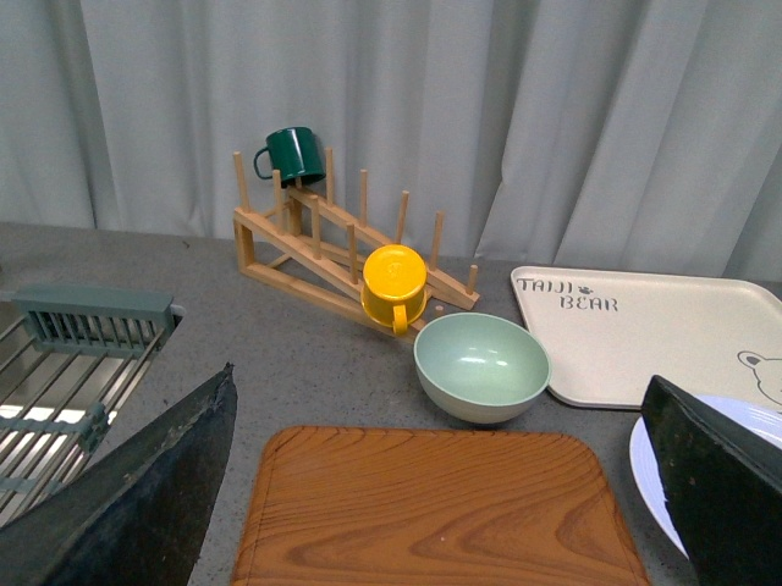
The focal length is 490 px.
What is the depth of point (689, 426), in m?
0.08
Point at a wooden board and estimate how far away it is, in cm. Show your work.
Pixel: (428, 514)
Edges: (249, 506), (617, 506)
Apparent size = 617 - 249 = 368 px
Physical size: about 30.5 cm
Distance = focal length * physical size / apparent size = 490 * 30.5 / 368 = 40.6 cm
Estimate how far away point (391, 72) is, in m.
0.64
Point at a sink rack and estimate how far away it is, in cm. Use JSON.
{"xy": [73, 368], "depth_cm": 60.5}
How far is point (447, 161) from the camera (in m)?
0.68
